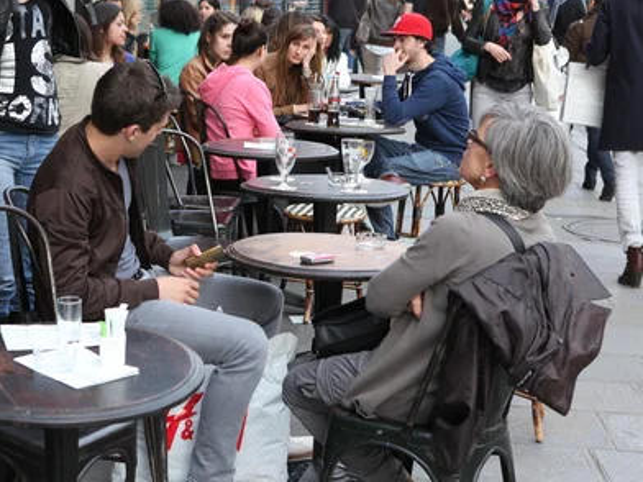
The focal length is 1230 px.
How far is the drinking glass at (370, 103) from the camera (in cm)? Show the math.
Edge pixels: (370, 86), (370, 125)
Real span ≈ 26.1 cm
Span in pixels = 125 − 86 = 39 px
Distance = focal length × real span ÷ span in pixels = 1230 × 26.1 ÷ 39 = 823.2 cm
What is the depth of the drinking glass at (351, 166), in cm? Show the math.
Edge pixels: (352, 138), (353, 188)
Real span ≈ 23.1 cm
Span in pixels = √((353 − 352)² + (188 − 138)²) = 50 px
Distance = focal length × real span ÷ span in pixels = 1230 × 23.1 ÷ 50 = 568.3 cm
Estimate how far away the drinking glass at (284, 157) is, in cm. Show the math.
Edge pixels: (283, 133), (283, 189)
Real span ≈ 26.4 cm
Span in pixels = 189 − 133 = 56 px
Distance = focal length × real span ÷ span in pixels = 1230 × 26.4 ÷ 56 = 579.9 cm
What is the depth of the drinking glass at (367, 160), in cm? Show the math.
Edge pixels: (370, 139), (363, 177)
Real span ≈ 17.9 cm
Span in pixels = √((370 − 363)² + (177 − 139)²) = 39 px
Distance = focal length × real span ÷ span in pixels = 1230 × 17.9 ÷ 39 = 564.5 cm
